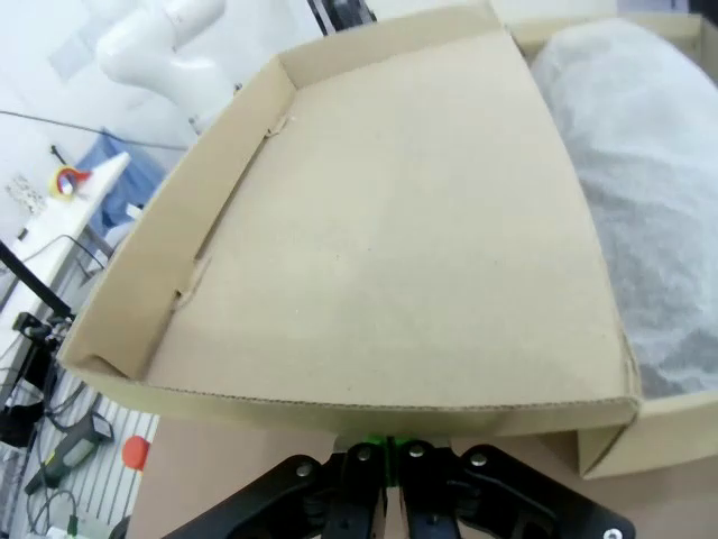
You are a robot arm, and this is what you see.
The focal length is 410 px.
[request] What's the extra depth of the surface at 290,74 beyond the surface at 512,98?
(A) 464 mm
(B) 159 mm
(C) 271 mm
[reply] (B)
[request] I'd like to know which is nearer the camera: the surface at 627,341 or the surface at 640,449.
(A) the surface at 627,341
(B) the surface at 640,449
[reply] (A)
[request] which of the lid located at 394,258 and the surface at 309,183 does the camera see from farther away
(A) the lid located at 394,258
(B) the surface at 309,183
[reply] (B)
